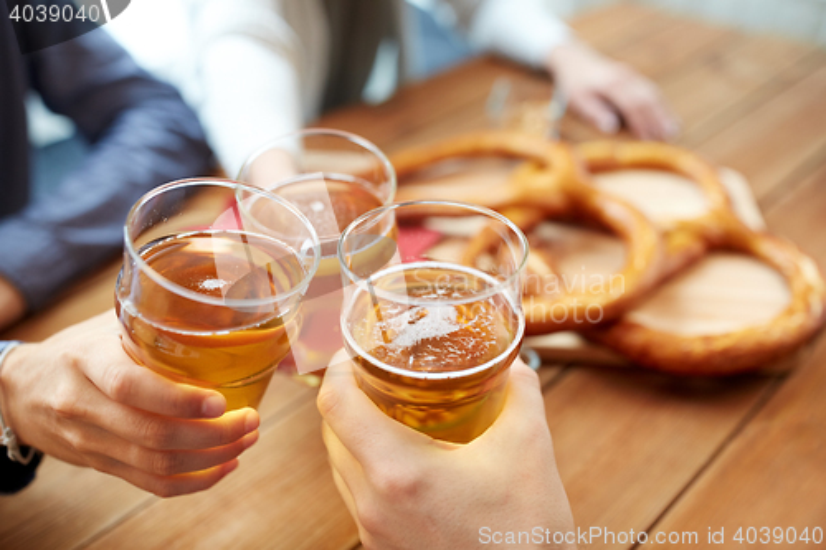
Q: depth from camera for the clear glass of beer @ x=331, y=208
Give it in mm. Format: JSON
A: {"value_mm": 455}
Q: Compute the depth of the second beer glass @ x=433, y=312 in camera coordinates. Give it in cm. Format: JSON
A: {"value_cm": 36.9}
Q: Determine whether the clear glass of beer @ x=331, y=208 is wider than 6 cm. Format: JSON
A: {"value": true}
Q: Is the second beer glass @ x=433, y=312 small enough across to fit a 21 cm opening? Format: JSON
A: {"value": true}
